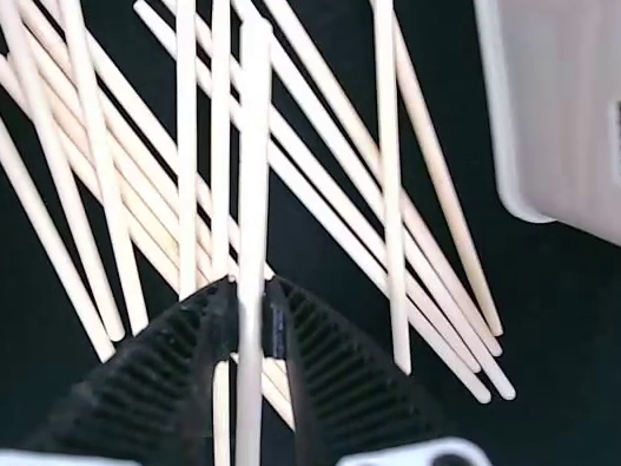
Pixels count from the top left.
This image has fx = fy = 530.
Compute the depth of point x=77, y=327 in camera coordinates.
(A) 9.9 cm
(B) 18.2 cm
(B) 18.2 cm
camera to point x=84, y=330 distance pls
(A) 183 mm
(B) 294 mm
(A) 183 mm
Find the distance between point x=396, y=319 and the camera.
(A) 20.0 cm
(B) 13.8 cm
(A) 20.0 cm
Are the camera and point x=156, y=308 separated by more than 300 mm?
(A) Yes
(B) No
(B) No
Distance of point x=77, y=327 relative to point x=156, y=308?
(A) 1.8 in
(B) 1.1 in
(B) 1.1 in
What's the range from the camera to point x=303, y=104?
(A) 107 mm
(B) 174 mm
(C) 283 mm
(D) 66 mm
(B) 174 mm
